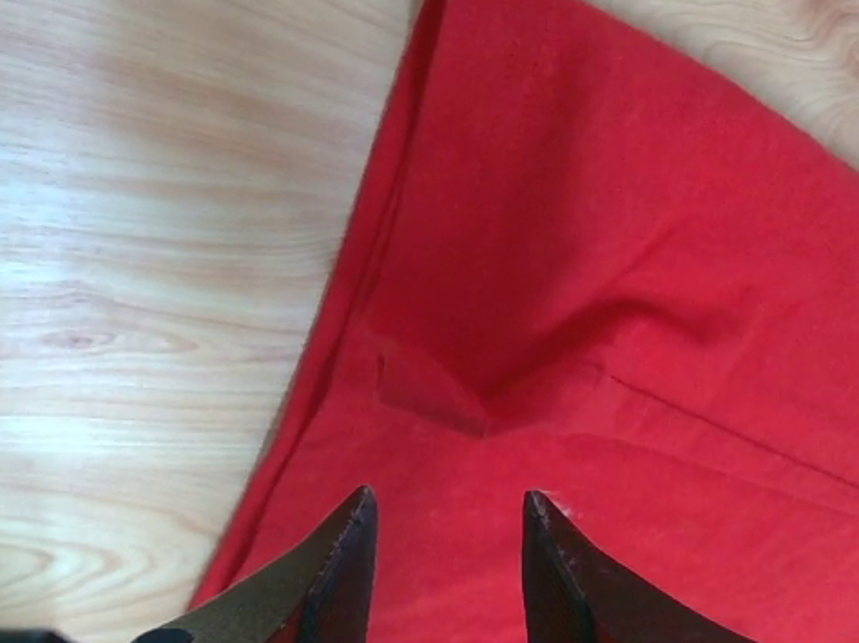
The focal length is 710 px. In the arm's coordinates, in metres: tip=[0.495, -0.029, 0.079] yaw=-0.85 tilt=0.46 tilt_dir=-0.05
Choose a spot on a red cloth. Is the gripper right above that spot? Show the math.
Red cloth: at (615, 296)
Where the gripper would land: (378, 377)
Error right in the image: about 0.074 m
Error up in the image: about 0.015 m
Image right, in the arm's axes = (cos(yaw), sin(yaw)) = (cos(-0.85), sin(-0.85)) = (0.660, -0.751)
Image up, in the arm's axes = (-sin(yaw), cos(yaw)) = (0.751, 0.660)
Move = error right * image right + error up * image up = 0.074 * (0.660, -0.751) + 0.015 * (0.751, 0.660) = (0.060, -0.046) m
New position = tip + move = (0.495, -0.029) + (0.060, -0.046) = (0.555, -0.075) m
Distance to move = sqrt(0.060^2 + (-0.046)^2) = 0.076 m
Lined up (within 0.02 m)? 0.076 >= 0.02, so no
